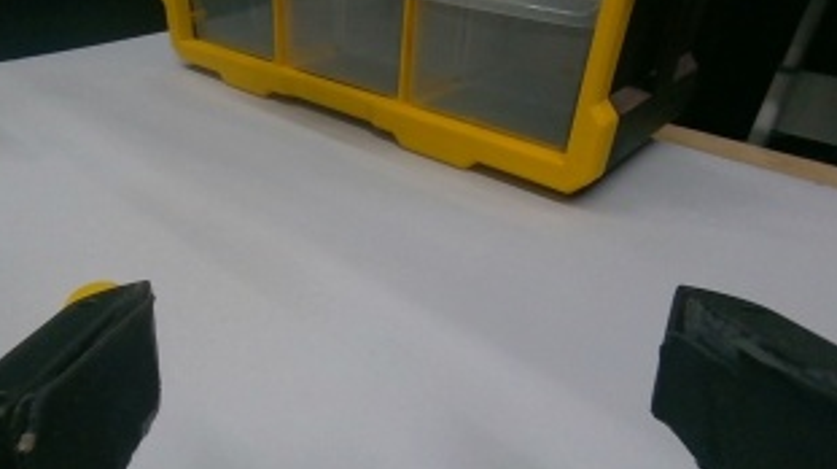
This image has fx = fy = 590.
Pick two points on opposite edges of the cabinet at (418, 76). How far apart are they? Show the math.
Real span ≈ 35.6 cm
Edge pixels: (216, 76), (695, 76)
Span in the image = 695 − 216 = 479 px
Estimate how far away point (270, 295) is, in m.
0.258
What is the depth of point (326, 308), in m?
0.250
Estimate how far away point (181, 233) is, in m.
0.298
